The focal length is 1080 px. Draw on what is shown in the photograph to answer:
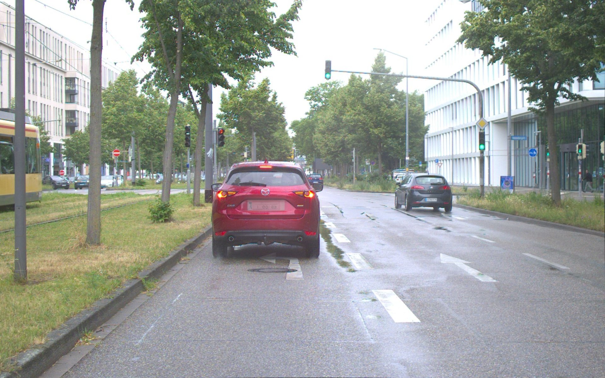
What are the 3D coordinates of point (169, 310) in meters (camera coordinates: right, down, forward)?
(-1.40, 1.32, 11.52)

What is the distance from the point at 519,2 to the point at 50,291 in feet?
88.3

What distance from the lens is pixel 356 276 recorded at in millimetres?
15427

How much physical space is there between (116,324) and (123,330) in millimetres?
366

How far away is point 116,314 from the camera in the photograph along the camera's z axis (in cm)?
1077

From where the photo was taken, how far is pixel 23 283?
41.2 feet

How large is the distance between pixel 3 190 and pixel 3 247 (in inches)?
580

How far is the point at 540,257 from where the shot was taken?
1893 centimetres

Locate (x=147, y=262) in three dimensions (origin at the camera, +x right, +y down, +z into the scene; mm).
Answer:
(-2143, 1083, 15179)

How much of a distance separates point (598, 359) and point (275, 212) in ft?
29.8

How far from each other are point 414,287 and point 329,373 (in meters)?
6.13

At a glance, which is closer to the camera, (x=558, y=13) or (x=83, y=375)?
(x=83, y=375)

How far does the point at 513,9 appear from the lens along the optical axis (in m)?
36.1

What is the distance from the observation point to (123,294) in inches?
456

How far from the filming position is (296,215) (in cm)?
1737

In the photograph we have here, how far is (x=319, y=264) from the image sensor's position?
17.6 m

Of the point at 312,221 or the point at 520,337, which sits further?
the point at 312,221

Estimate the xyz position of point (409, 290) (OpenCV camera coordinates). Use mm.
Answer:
(1402, 1339, 13834)

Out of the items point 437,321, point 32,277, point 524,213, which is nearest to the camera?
point 437,321

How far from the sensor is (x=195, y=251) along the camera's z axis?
18465mm

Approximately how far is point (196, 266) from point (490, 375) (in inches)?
361

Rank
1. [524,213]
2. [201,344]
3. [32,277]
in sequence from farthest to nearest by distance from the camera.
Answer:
1. [524,213]
2. [32,277]
3. [201,344]

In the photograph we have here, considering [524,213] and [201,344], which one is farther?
[524,213]
